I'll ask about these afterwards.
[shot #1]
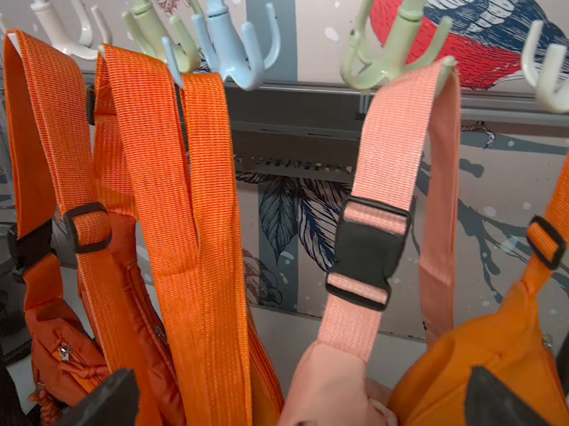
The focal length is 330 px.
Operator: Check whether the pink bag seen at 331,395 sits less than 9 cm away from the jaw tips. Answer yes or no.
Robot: no
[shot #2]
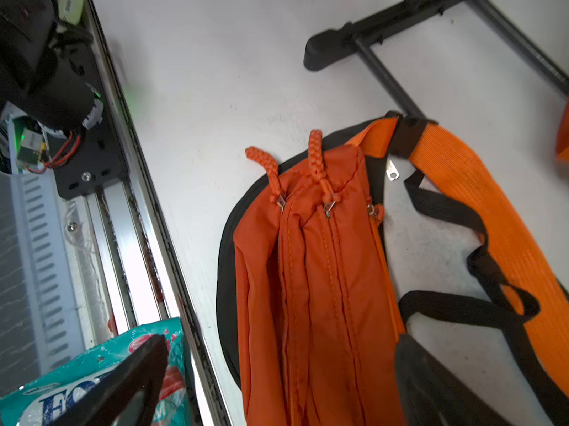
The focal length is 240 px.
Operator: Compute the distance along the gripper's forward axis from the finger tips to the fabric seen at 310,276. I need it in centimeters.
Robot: around 10.1 cm
